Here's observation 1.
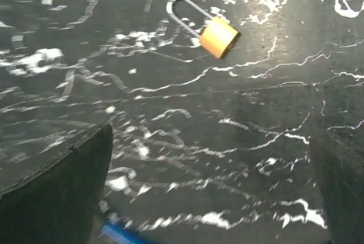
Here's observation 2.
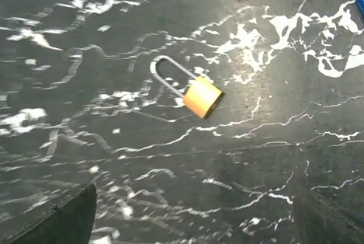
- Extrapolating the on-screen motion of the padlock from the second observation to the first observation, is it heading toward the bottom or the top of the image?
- The top
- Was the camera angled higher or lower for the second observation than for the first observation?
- Higher
